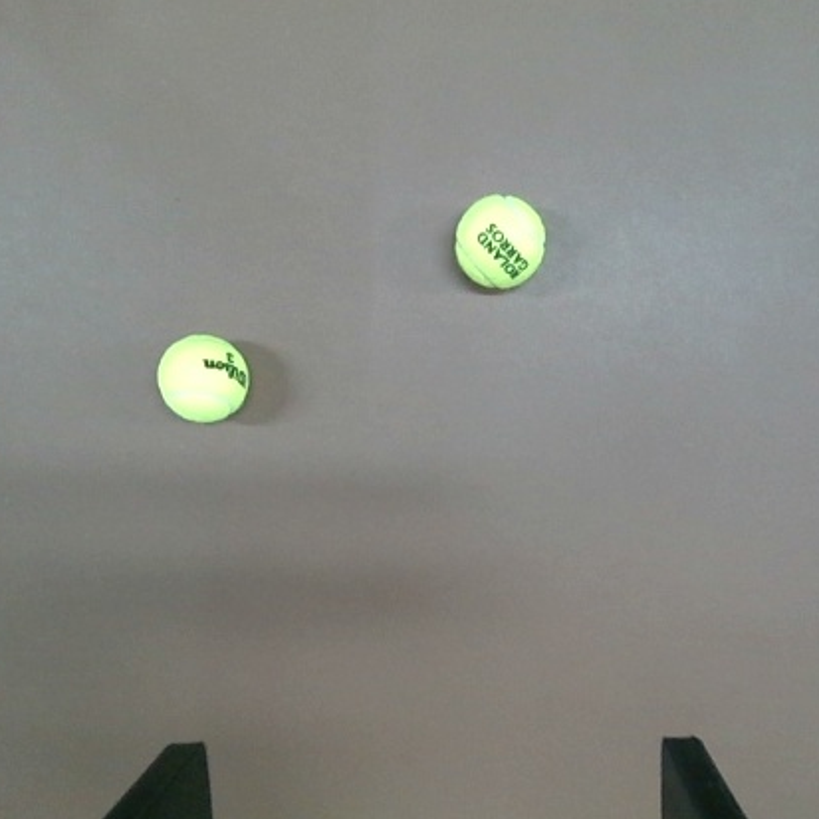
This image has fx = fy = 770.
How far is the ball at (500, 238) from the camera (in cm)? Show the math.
True size ~ 6.8 cm
Edge pixels: (500, 195), (500, 288)
Apparent size = 288 - 195 = 93 px
Distance = focal length * true size / apparent size = 770 * 6.8 / 93 = 56.3 cm
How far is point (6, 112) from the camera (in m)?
0.604
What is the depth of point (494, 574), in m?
0.661
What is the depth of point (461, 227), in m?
0.577
